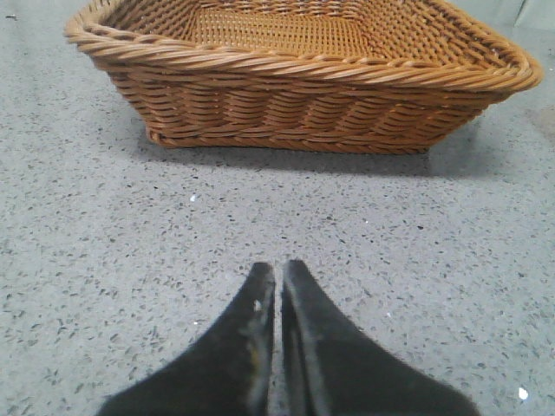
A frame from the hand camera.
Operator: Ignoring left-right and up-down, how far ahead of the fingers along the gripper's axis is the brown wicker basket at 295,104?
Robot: Around 12.7 cm to go.
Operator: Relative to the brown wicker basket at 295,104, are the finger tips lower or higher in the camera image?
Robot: In the camera image, the finger tips appear lower than the brown wicker basket at 295,104.
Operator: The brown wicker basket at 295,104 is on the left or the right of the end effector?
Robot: It's right for the brown wicker basket at 295,104.
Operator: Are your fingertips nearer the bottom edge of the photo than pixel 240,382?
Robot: No.
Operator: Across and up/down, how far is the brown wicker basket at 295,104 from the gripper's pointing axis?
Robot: It's 1.1 cm to the right and 3.6 cm up.
